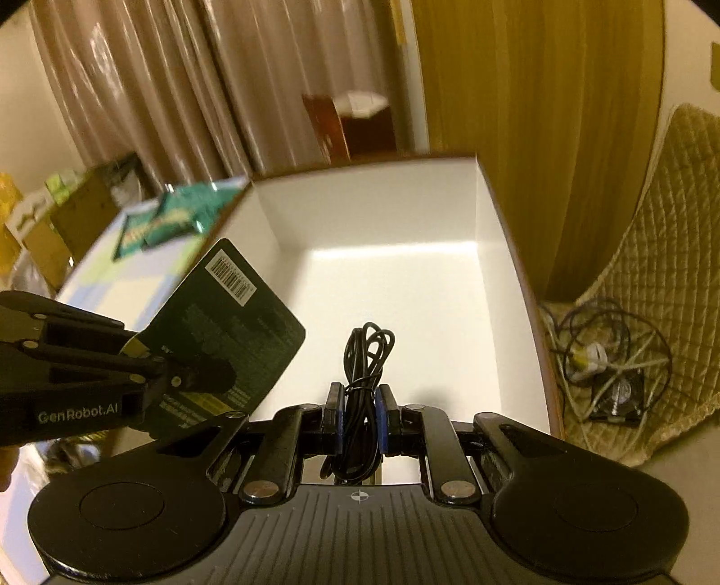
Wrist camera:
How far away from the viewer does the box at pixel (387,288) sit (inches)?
13.7
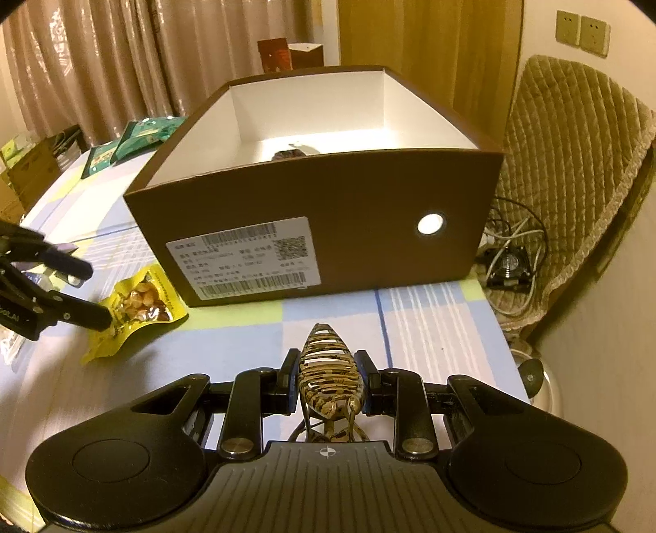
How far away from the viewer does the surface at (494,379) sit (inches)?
7.1
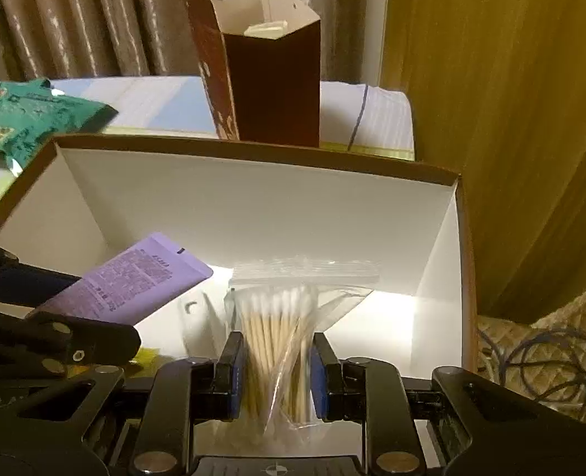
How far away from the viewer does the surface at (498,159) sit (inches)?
19.6
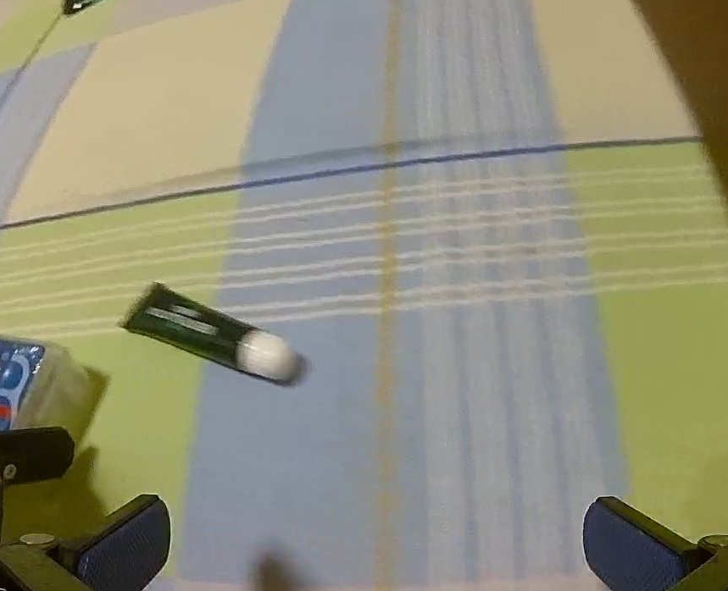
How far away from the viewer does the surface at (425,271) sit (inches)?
9.3
